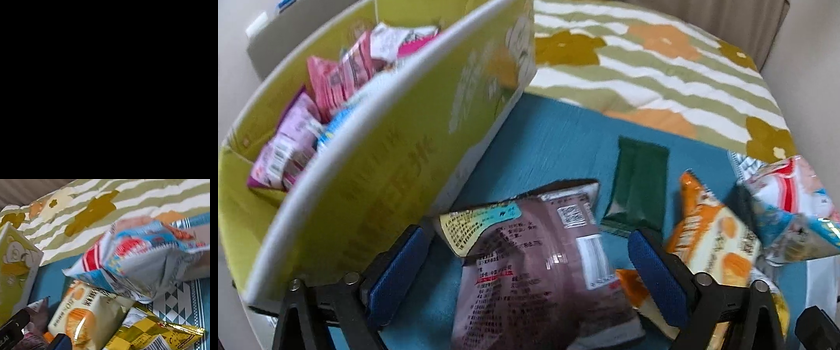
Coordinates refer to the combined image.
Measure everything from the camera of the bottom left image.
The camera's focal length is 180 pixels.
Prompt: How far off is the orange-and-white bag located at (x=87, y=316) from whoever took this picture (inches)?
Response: Around 6.9 inches.

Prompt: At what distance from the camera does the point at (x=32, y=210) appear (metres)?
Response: Around 1.248 metres.

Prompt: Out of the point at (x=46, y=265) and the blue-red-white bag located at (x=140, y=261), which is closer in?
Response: The blue-red-white bag located at (x=140, y=261).

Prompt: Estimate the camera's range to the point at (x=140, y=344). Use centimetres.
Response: Around 13.2 centimetres.

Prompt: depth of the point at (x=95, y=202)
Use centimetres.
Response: Around 81.7 centimetres.

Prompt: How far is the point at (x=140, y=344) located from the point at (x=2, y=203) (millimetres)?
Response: Around 1795 millimetres.

